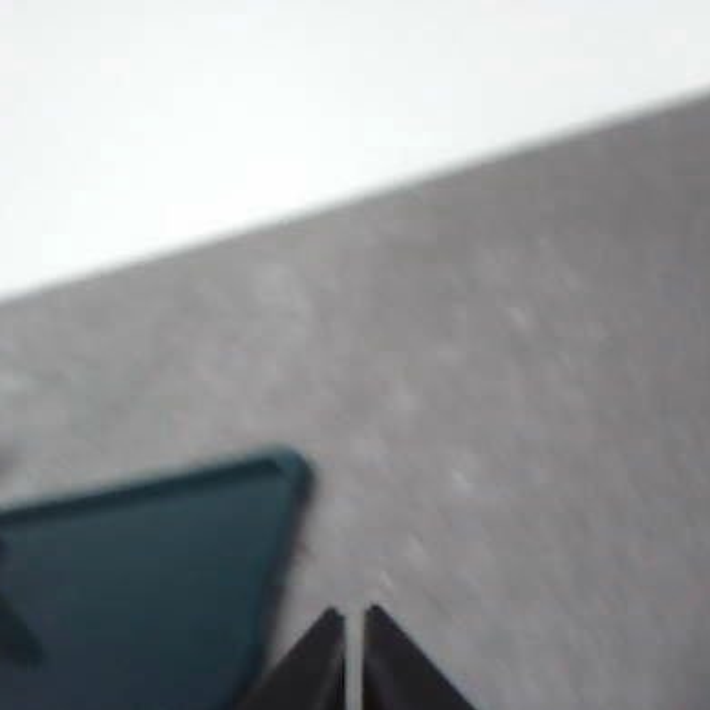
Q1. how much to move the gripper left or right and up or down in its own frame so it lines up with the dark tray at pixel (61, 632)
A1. 12.7 cm left, 14.0 cm down

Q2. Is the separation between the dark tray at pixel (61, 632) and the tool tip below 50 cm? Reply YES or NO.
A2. YES

